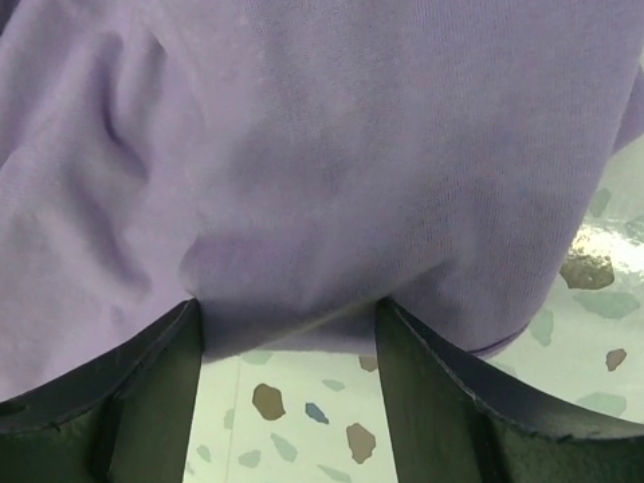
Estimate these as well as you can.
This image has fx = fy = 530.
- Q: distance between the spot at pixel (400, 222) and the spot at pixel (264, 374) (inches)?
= 4.3
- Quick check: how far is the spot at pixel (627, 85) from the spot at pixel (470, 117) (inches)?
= 1.3
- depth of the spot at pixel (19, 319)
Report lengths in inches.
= 7.6
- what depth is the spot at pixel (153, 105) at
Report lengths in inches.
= 6.5
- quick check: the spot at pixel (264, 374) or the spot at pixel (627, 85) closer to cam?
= spot at pixel (627, 85)
